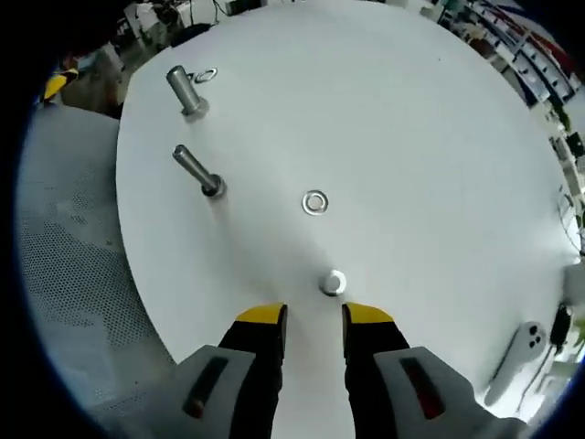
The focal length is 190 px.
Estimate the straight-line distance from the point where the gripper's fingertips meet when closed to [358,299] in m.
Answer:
0.028

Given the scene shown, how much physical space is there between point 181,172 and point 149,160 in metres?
0.064

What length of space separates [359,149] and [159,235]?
0.199 metres

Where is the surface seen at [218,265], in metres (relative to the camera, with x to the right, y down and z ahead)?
(-0.067, 0.036, 0.136)

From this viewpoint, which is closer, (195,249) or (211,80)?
(195,249)

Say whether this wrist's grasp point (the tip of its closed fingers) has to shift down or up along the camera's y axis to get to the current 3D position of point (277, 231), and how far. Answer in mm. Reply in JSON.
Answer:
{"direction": "up", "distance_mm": 46}

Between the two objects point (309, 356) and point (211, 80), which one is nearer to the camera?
point (309, 356)

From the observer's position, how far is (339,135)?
6.41 inches

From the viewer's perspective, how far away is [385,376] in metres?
0.045

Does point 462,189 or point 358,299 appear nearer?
point 358,299

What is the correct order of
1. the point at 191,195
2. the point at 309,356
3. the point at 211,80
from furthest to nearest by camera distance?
1. the point at 211,80
2. the point at 191,195
3. the point at 309,356

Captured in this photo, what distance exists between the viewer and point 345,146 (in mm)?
160

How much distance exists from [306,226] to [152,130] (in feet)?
0.781

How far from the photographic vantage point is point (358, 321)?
0.086 m

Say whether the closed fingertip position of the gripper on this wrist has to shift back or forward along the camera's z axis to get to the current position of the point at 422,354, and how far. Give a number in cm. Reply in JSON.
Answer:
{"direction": "back", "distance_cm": 7.6}

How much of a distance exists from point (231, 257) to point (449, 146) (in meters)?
0.248

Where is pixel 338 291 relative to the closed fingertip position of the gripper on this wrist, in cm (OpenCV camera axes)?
(1.3, -0.4, 0.5)

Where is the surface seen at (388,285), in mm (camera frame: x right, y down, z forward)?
(64, 51, 133)

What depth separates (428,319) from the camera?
124 mm

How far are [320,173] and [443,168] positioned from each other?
0.429 feet

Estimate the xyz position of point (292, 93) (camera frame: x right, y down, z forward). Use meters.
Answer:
(-0.014, -0.136, 0.177)

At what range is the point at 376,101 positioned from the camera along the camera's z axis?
0.176m

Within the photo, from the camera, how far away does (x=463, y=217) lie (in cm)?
14.5

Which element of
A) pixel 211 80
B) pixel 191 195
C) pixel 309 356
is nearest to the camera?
pixel 309 356

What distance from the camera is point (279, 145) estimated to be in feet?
0.526

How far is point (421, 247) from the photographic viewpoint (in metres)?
0.139
